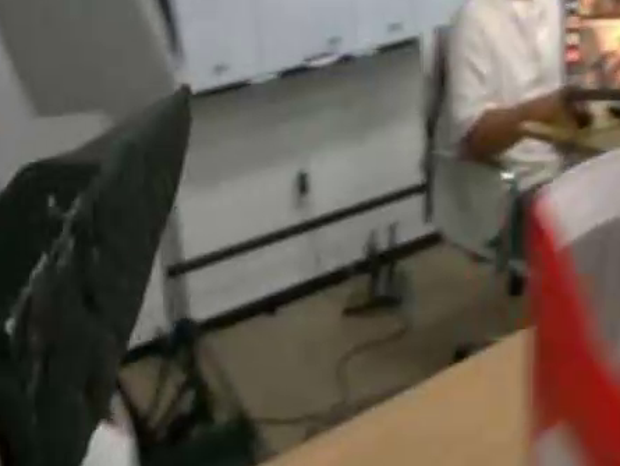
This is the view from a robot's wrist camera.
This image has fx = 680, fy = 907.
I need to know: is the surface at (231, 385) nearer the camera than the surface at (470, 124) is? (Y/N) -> N
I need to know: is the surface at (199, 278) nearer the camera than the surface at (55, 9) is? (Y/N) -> N
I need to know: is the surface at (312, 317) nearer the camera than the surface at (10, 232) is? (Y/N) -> N
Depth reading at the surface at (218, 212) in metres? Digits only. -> 2.93
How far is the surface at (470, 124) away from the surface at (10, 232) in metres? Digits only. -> 1.92
